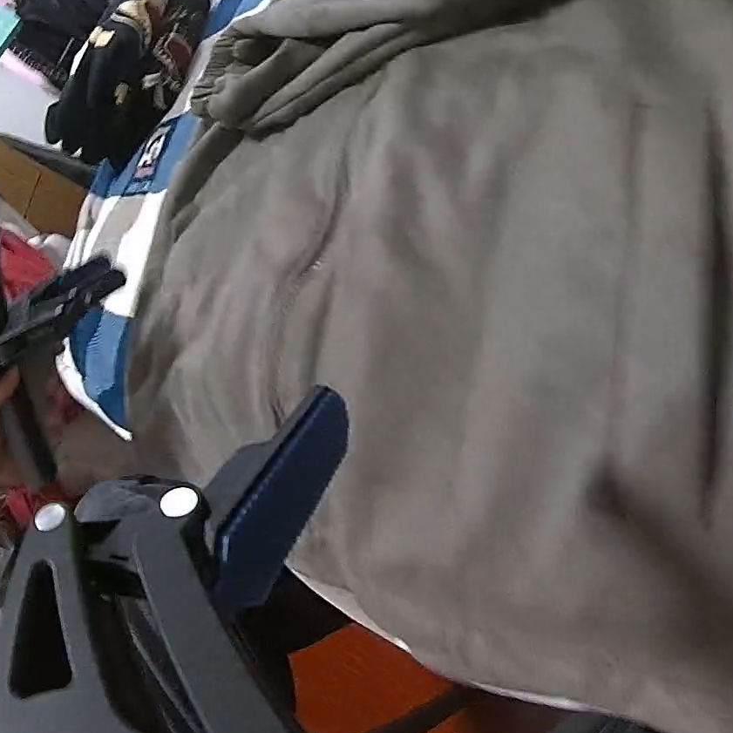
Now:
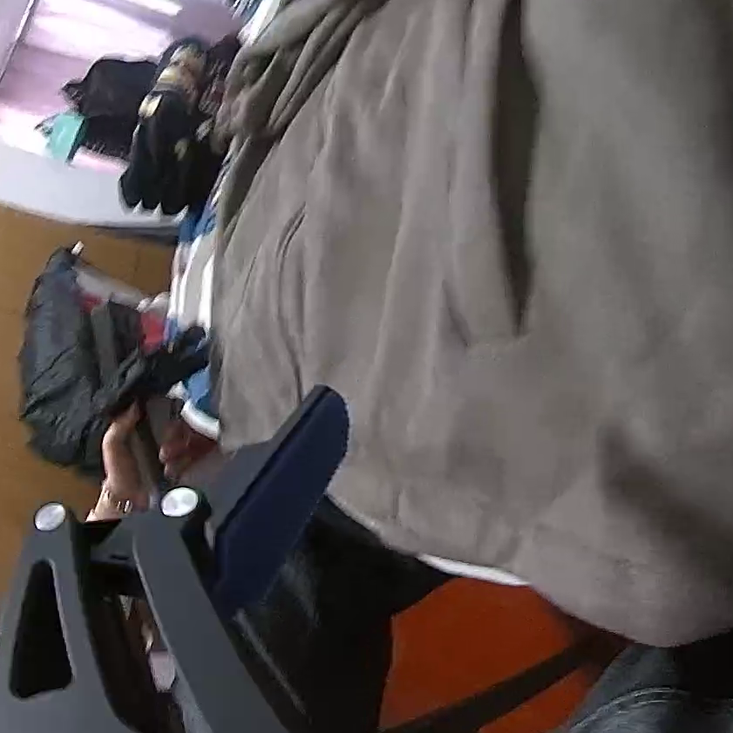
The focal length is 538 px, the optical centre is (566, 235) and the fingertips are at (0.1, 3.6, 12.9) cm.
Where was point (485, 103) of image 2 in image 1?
[687, 275]
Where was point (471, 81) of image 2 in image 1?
[651, 237]
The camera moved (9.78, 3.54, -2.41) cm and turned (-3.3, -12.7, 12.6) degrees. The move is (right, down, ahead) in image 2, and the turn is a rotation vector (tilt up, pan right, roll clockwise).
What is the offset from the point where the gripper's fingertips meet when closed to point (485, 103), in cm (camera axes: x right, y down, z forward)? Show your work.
Same point in image 1: (687, 275)
Lens distortion: small
With the camera's turn undone = (687, 275) rotated by (3.3, 12.7, -12.6) degrees = (823, 203)
Parallax in x = 823 - 485 = 338 px
Pixels from centre = 823 - 566 = 257 px
Depth = (focal length × move right - pixels from centre × move ahead) / parallax = (538 × 9.78 - 257 × (-2.41)) / 338 = (5261.64 - (-619.37)) / 338 = 5881.01 / 338 = 17.4 cm
Right of the camera ≈ -2.7 cm
Down from the camera ≈ -4.4 cm
Offset = (right, down, depth) - fingertips = (-2.7, -4.4, 17.4) - (0.1, 3.6, 12.9) = (-2.8, -8.0, 4.5) cm
If I closed now, would that point be between the fingertips? no
